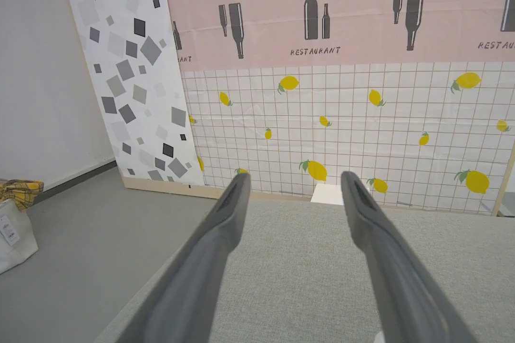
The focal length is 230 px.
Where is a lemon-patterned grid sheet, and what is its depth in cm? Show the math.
Position in the image: (409, 124)
Edges: (194, 138), (514, 138)
Apparent span = 514 - 194 = 320 px
Actual span ≈ 124.2 cm
Depth = focal length × actual span / apparent span = 230 × 124.2 / 320 = 89.3 cm
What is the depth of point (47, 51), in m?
1.211
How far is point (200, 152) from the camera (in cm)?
110.3
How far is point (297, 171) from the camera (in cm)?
101.0
